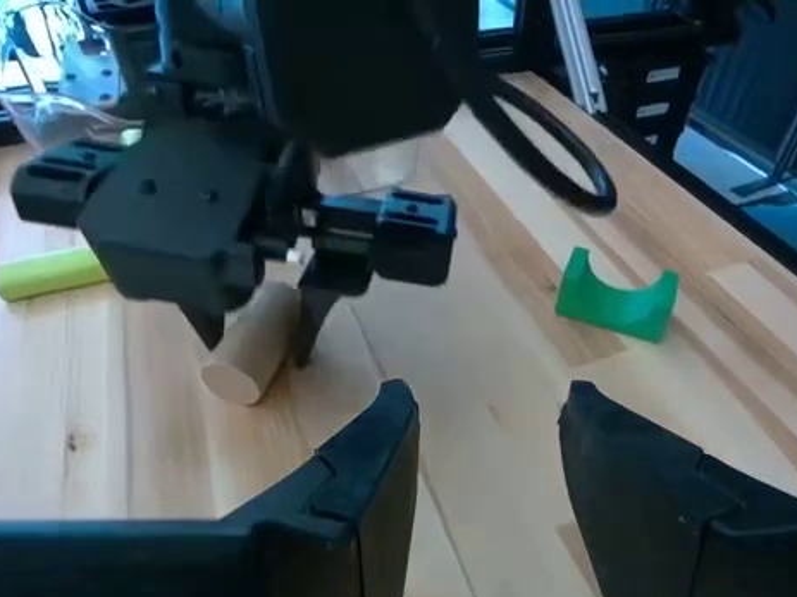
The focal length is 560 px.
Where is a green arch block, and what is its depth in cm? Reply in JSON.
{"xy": [617, 296], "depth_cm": 32.3}
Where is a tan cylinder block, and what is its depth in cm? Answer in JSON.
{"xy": [252, 358], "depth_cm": 27.1}
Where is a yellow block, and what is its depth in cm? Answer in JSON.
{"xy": [52, 272], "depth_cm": 32.5}
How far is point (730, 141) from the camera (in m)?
2.216
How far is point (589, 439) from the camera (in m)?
0.088
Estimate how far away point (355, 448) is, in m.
0.076
